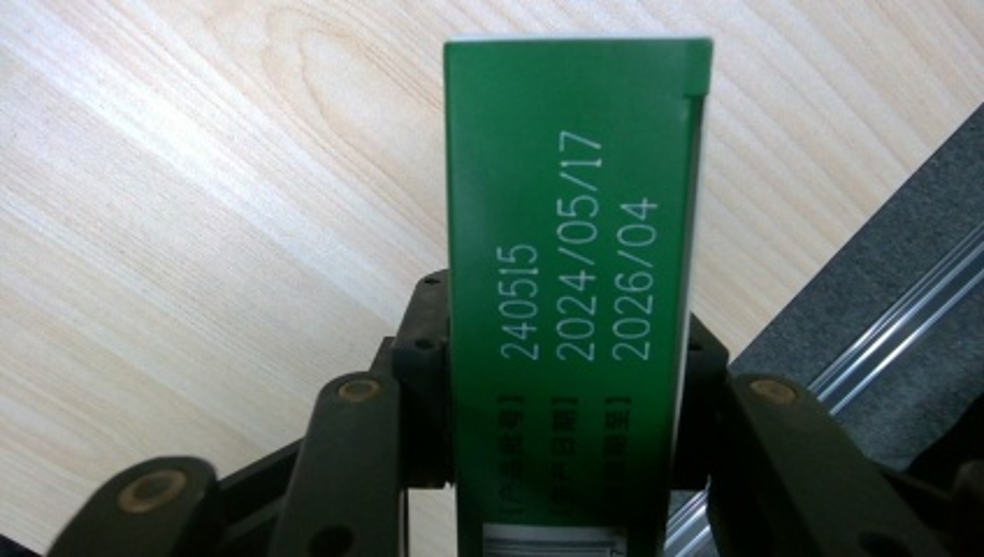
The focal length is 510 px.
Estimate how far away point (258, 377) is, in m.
0.211
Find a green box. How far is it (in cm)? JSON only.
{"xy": [576, 110], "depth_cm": 5.8}
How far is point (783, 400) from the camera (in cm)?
7.0
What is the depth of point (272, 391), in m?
0.213
